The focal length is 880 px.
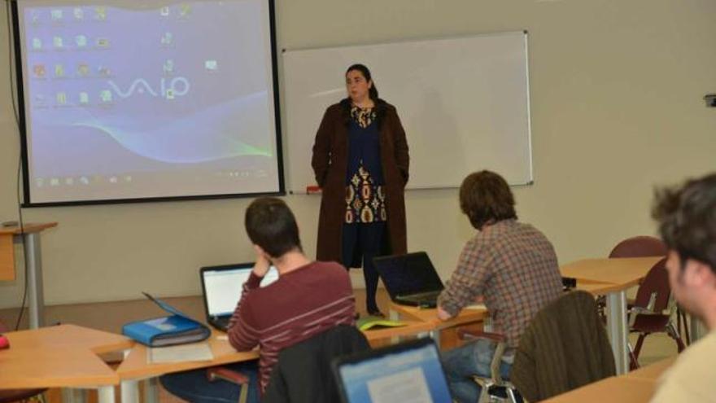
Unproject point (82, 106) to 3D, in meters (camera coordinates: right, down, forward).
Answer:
(-2.00, -0.69, 6.36)

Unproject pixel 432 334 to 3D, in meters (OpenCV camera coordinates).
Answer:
(0.29, 0.51, 3.39)

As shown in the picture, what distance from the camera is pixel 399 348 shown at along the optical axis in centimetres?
212

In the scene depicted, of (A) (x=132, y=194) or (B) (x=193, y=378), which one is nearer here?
(B) (x=193, y=378)

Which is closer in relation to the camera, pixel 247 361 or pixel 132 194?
pixel 247 361

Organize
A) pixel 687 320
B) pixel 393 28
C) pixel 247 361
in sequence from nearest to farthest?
pixel 247 361 → pixel 687 320 → pixel 393 28

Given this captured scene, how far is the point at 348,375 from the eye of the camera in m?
2.01

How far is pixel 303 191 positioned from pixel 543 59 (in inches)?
79.2

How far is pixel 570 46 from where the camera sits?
6453mm

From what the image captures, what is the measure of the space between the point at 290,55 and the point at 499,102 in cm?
156

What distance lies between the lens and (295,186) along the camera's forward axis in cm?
647

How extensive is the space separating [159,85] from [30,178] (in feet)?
3.78

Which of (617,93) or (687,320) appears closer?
(687,320)

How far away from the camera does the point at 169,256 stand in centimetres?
650

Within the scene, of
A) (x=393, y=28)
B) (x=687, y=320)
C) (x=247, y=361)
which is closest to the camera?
(x=247, y=361)

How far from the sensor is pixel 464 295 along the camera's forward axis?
322 cm

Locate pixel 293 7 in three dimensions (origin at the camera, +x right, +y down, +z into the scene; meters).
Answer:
(-0.47, -1.41, 6.41)

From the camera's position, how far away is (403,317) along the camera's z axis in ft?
12.0

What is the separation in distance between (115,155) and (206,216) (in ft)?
2.58

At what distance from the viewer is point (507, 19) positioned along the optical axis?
6422 millimetres

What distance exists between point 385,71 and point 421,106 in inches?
14.4

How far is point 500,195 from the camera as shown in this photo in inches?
130

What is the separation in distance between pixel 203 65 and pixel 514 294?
3.85m
